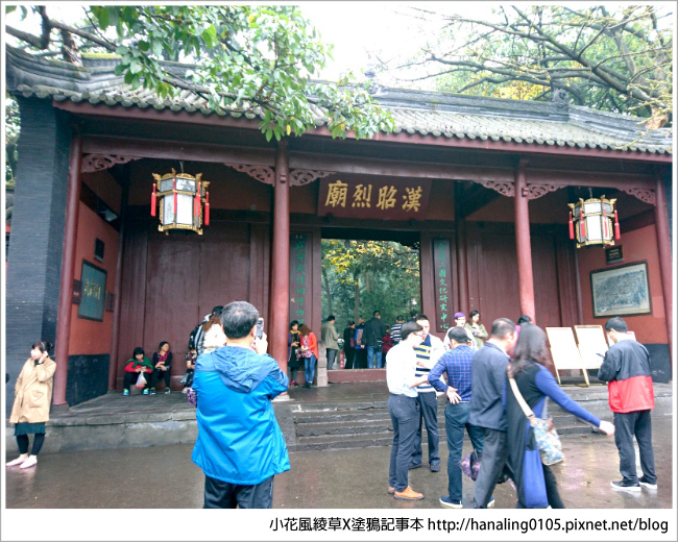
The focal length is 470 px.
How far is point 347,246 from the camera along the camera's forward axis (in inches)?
652

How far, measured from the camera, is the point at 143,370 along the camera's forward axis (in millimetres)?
7699

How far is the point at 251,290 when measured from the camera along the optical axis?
28.7 ft

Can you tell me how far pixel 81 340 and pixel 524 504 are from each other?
6.20 m

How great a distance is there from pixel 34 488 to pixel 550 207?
390 inches

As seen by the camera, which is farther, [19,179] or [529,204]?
[529,204]

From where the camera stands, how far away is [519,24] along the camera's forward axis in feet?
40.1

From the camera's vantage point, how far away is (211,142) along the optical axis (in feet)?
22.3

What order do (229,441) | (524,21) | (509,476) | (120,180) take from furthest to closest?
1. (524,21)
2. (120,180)
3. (509,476)
4. (229,441)

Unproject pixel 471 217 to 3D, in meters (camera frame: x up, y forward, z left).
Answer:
(1.12, 9.73, -2.77)

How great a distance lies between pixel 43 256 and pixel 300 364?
4.51m

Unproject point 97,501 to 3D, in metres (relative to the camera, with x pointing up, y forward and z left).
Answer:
(-1.84, 3.72, 1.92)

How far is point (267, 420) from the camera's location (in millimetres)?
2248

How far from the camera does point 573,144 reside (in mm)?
7180

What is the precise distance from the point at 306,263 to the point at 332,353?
1.91 meters

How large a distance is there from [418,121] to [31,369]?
6.98m

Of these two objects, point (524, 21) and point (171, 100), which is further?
point (524, 21)

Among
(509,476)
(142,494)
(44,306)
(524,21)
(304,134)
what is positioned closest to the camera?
(509,476)

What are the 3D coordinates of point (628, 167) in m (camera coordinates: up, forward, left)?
(1.82, 8.19, -5.07)

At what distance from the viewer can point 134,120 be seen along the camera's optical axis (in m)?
6.31

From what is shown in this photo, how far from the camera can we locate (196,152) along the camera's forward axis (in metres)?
6.75

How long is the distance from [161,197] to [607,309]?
28.0 ft

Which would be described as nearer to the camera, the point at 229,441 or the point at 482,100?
the point at 229,441
